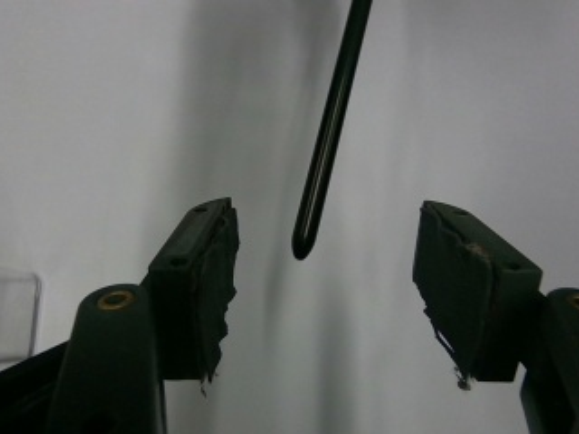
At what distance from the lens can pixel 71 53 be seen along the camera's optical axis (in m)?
0.248

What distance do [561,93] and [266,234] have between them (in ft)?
0.523

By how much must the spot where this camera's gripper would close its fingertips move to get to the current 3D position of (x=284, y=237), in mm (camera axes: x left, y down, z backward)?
(12, 3, -80)

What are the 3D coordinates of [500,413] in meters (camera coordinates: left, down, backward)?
(-0.086, 0.080, -0.159)

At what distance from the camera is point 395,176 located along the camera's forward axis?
19.2 cm

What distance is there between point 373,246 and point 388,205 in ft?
0.071

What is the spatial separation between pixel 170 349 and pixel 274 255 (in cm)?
11.6

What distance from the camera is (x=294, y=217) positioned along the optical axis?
0.195 metres

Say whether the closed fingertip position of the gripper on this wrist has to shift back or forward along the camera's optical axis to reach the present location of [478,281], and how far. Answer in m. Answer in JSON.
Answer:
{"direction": "back", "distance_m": 0.038}

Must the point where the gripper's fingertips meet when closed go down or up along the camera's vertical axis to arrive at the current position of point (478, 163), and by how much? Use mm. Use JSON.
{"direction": "up", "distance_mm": 33}

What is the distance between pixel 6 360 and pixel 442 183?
0.770ft

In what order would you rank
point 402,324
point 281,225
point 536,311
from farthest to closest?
point 281,225 > point 402,324 > point 536,311

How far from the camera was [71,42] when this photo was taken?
0.250 metres

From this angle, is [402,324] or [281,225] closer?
[402,324]

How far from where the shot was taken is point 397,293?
0.584 feet

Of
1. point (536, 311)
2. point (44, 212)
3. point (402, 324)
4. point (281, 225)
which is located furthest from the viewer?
point (44, 212)

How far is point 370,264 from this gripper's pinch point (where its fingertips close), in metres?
0.077

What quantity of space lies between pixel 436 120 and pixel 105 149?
182 mm

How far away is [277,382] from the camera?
17.6 centimetres

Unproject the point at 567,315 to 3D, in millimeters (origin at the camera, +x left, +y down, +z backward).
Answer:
(-46, 16, -64)

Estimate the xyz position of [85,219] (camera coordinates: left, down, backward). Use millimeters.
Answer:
(112, 2, -215)

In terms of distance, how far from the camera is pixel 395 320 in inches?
6.89

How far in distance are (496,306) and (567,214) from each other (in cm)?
13.6

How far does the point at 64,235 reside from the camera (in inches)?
8.44

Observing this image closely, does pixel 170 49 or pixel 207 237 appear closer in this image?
pixel 207 237

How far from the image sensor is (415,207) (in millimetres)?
187

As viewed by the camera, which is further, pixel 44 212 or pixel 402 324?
pixel 44 212
